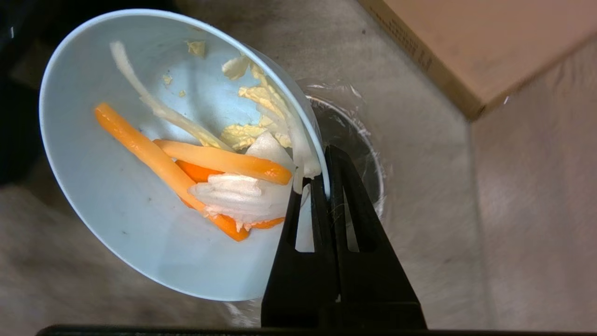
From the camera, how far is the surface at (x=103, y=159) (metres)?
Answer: Depth: 0.145 metres.
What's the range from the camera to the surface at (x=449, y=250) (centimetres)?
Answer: 28.6 centimetres, roughly.
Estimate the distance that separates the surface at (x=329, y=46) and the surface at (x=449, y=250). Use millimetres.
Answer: It's about 235 millimetres.
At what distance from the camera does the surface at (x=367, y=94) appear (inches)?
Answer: Its depth is about 11.9 inches.
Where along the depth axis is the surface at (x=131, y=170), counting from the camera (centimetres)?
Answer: Estimated at 15.6 centimetres.
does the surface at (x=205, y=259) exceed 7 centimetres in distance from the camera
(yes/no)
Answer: Yes
